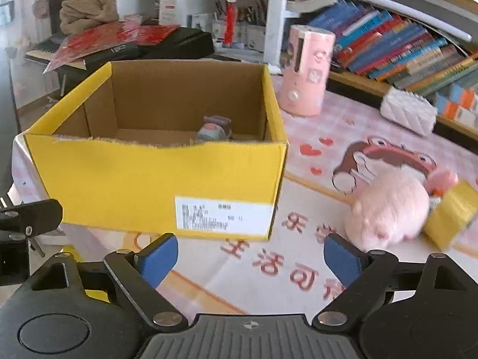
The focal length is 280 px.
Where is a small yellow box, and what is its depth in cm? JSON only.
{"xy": [453, 214], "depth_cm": 23.9}
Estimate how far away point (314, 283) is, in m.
0.241
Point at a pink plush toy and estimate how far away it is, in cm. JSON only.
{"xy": [391, 208], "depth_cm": 24.1}
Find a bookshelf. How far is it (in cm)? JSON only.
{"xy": [428, 41], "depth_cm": 51.4}
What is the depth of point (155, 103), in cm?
39.7
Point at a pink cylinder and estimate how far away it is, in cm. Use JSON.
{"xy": [308, 71], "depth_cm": 45.6}
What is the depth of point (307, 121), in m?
0.494
